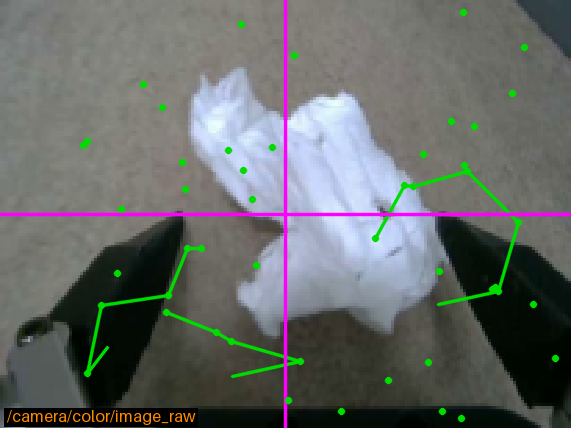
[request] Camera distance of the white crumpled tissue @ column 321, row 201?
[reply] 4.9 inches
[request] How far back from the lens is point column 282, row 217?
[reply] 4.8 inches
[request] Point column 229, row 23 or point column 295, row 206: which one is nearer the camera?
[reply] Point column 295, row 206
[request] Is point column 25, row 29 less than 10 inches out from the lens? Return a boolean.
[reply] True
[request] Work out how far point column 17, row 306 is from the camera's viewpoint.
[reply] 4.1 inches
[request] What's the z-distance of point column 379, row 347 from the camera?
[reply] 5.1 inches
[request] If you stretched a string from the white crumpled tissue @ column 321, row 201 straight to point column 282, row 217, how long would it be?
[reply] 0.7 inches
